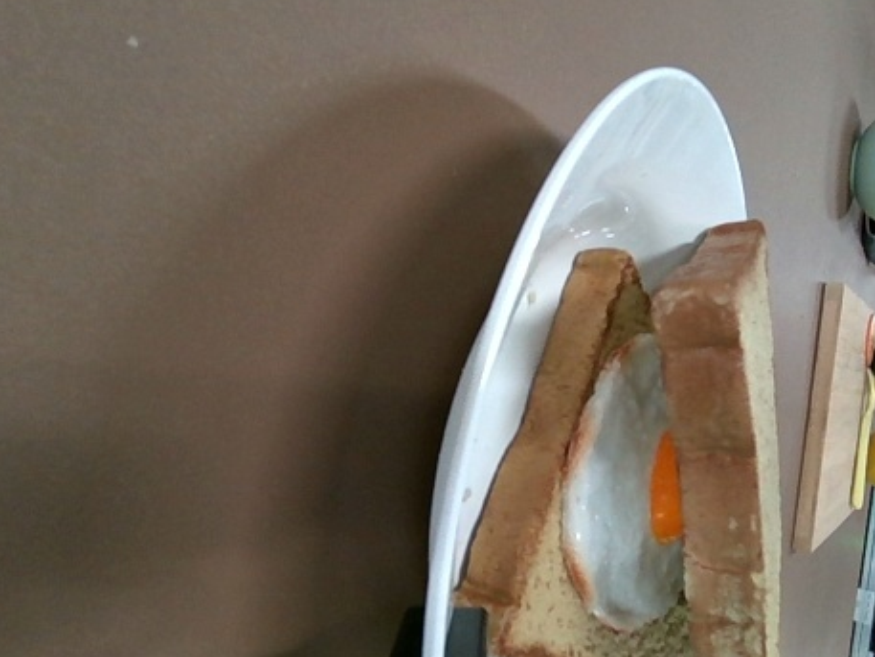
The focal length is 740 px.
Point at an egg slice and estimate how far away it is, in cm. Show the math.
Location: (621, 481)
Edges: (609, 359), (629, 629)
Size in the image = √((629 - 609)² + (629 - 359)²) = 271 px
True size ≈ 7.1 cm
Depth = focal length · true size / size in the image = 740 · 7.1 / 271 = 19.4 cm
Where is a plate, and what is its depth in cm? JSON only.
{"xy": [646, 175], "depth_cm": 20.7}
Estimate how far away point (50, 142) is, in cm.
10.0
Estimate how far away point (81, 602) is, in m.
0.11
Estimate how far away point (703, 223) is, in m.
0.23
